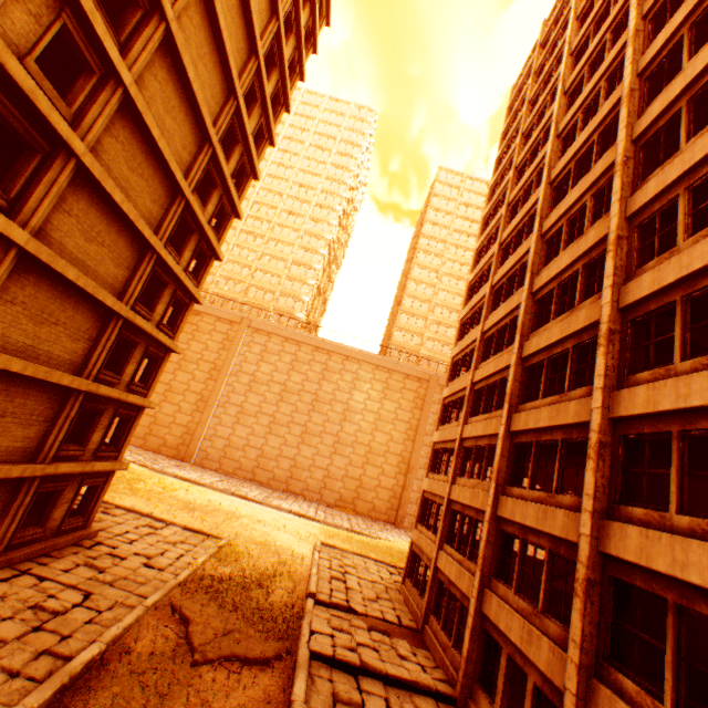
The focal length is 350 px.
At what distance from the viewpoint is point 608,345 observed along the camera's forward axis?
921cm

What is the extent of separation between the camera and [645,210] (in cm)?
975

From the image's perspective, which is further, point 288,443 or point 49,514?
point 288,443

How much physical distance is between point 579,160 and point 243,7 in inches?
649

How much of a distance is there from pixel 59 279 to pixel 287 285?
47084 millimetres

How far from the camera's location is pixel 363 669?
11.2m

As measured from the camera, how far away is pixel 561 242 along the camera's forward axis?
14047 millimetres

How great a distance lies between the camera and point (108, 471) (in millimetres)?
16719

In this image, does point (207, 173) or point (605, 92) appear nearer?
point (605, 92)

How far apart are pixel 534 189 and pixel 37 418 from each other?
24.2 metres

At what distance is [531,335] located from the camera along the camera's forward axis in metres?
14.2

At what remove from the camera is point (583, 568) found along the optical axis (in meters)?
7.80

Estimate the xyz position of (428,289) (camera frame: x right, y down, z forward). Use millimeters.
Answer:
(12452, -10792, 59031)

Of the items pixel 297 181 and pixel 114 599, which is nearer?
pixel 114 599

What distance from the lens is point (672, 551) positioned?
6.23m

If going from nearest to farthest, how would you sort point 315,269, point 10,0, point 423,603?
1. point 10,0
2. point 423,603
3. point 315,269

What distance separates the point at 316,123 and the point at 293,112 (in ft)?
16.7

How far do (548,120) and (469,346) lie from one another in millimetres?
13406

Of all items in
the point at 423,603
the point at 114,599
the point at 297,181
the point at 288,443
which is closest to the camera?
the point at 114,599

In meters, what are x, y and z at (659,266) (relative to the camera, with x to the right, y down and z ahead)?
(7.32, -2.10, 8.47)

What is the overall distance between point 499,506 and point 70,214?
55.4 feet

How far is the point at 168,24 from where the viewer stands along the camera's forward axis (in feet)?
39.1

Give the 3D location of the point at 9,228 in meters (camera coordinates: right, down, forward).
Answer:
(-8.63, -3.15, 8.87)
